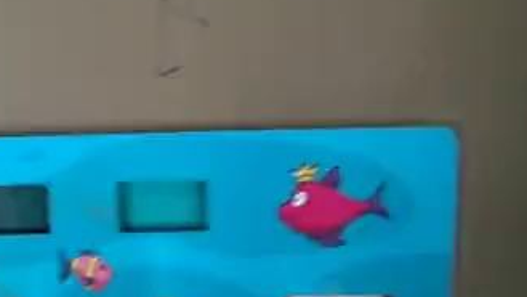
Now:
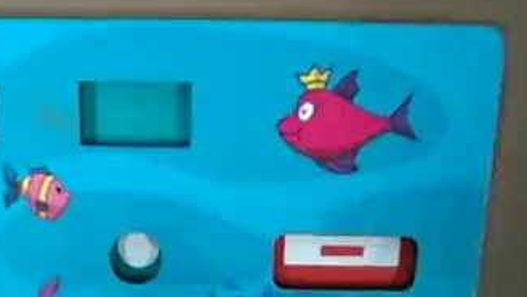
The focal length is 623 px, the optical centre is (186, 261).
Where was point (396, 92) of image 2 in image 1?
[371, 181]
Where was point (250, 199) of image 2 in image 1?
[258, 270]
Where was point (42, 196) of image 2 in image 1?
[89, 273]
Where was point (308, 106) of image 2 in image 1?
[301, 195]
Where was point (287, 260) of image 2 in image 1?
out of view
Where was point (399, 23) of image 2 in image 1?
[372, 125]
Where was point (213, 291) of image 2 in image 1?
out of view
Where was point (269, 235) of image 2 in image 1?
out of view
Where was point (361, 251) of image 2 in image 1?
out of view
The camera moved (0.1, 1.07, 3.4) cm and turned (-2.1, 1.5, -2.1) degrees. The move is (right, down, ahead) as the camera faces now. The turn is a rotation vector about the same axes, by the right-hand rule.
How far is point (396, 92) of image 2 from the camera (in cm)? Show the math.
Match in image 1: (371, 181)
Lens distortion: small
Corrected for the turn = (371, 181) rotated by (2.1, -1.5, 2.1) degrees = (358, 165)
Disparity in y = 165 - 92 = 73 px
Pixels from centre = 165 - 261 = -96 px
Depth = (focal length × move down - pixels from centre × move ahead) / disparity = (623 × 1.07 - (-96) × 3.4) / 73 = (666.61 - (-326.4)) / 73 = 993.01 / 73 = 13.6 cm
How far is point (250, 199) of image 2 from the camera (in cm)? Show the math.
Match in image 1: (258, 270)
Lens distortion: small
Corrected for the turn = (258, 270) rotated by (2.1, -1.5, 2.1) degrees = (242, 250)
Disparity in y = 250 - 199 = 51 px
Pixels from centre = 250 - 261 = -11 px
Depth = (focal length × move down - pixels from centre × move ahead) / disparity = (623 × 1.07 - (-11) × 3.4) / 51 = (666.61 - (-37.4)) / 51 = 704.01 / 51 = 13.8 cm
